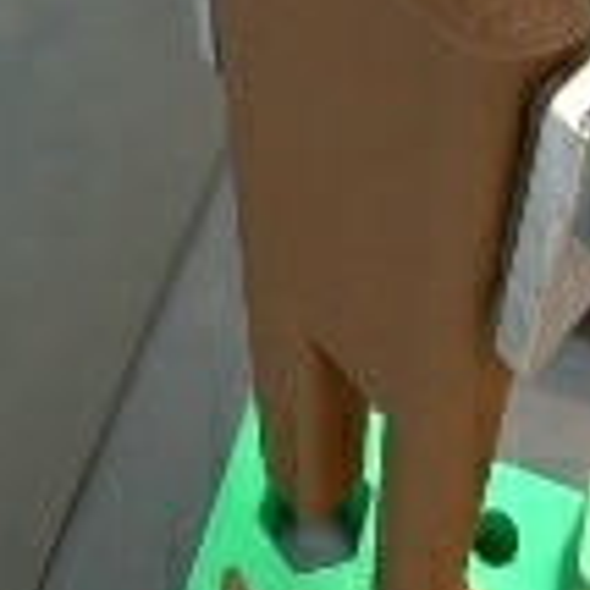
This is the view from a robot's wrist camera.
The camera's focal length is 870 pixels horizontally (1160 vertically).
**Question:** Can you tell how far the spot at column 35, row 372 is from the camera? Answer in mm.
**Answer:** 444 millimetres

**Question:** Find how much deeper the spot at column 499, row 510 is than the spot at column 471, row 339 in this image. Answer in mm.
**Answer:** 246 millimetres

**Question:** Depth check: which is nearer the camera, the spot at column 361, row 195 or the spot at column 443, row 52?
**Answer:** The spot at column 443, row 52

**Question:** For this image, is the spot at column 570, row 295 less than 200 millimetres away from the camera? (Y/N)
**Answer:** Y

